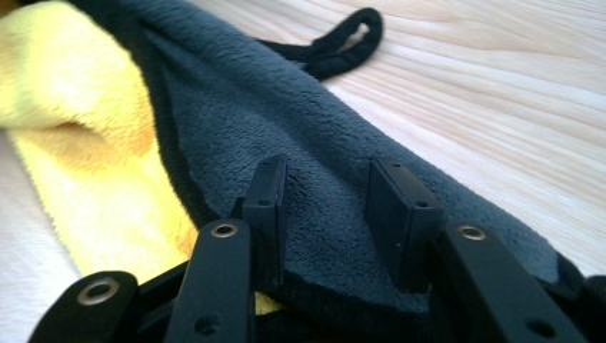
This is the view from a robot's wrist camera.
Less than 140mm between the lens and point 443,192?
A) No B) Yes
B
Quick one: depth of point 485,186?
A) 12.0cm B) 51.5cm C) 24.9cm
A
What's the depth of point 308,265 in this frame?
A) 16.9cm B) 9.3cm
B
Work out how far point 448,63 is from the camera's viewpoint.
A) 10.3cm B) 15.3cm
B
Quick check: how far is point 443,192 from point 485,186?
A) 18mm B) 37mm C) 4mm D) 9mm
B
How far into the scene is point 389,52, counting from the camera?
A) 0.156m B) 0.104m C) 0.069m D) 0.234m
A
